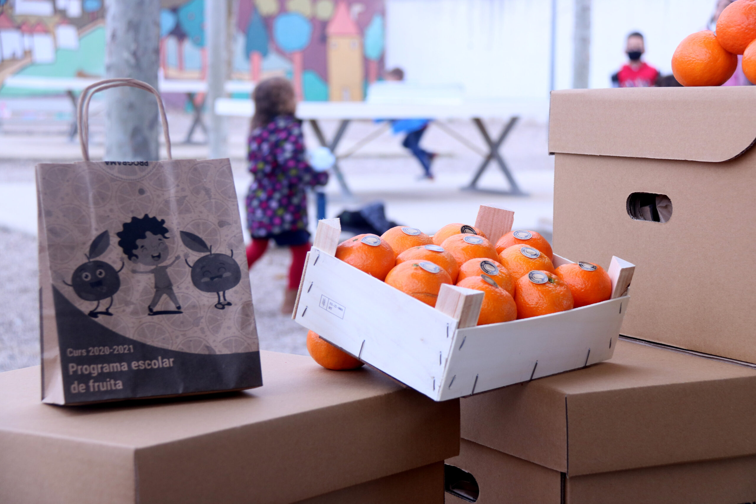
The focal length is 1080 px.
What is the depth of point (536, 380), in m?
1.21
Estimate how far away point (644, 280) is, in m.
1.38
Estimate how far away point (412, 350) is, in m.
1.13
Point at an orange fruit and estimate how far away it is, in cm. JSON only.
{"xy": [702, 60], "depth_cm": 139.0}
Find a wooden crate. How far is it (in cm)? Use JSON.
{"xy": [452, 323], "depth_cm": 109.1}
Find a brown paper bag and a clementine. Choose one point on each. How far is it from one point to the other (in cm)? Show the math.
Brown paper bag: at (143, 276), depth ≈ 115.4 cm
Clementine: at (419, 280), depth ≈ 116.7 cm
Offset across the image ≈ 29.5 cm
Depth offset = 116.7 − 115.4 = 1.3 cm
Straight-line distance = √(offset across the image² + depth offset²) = √(29.5² + 1.3²) = 29.5 cm
